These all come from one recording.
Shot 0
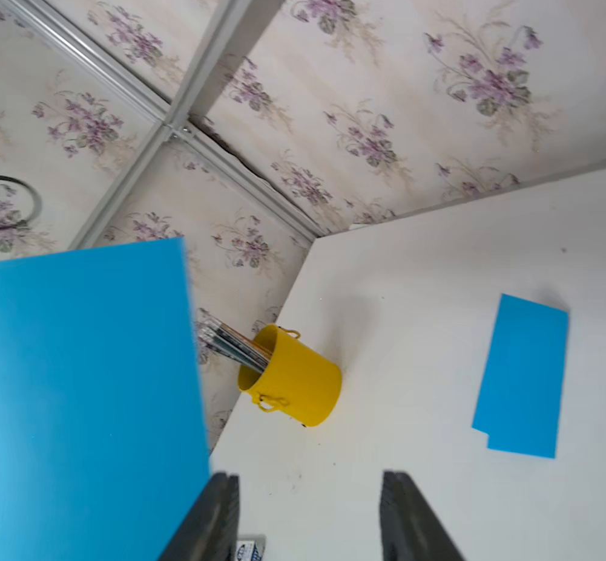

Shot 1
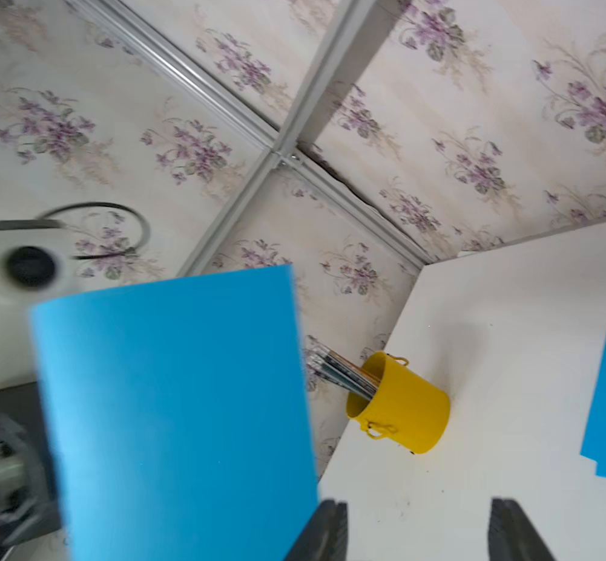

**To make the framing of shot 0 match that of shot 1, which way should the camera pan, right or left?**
left

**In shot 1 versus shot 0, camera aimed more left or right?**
left

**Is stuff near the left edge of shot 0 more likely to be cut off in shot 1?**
no

